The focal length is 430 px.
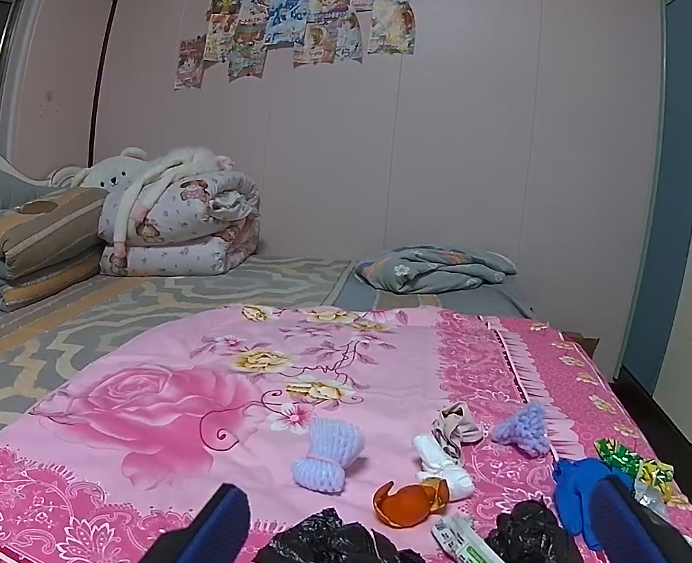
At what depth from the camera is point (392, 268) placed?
1356 millimetres

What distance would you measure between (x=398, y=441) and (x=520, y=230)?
1.535 meters

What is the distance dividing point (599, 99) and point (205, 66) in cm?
189.1

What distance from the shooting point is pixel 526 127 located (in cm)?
167.2

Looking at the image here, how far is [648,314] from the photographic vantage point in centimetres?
151.8

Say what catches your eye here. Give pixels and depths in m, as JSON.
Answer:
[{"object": "bed", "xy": [142, 484], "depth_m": 0.362}]

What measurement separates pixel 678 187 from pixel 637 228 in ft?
1.077

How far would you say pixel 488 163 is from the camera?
1748 millimetres

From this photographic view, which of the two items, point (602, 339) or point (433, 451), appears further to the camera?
point (602, 339)

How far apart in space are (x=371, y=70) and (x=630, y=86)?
1.181m

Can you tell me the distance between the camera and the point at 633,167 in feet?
5.168

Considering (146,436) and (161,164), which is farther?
(161,164)

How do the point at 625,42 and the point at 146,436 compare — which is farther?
the point at 625,42

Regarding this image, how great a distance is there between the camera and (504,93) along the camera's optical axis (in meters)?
1.664

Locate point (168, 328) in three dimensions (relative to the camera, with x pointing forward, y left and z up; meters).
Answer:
(0.813, 0.364, -0.080)

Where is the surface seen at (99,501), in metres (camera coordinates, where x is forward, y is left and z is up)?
(0.321, 0.249, -0.191)

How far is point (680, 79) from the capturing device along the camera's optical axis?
4.202 feet

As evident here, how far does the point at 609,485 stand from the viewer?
80 millimetres
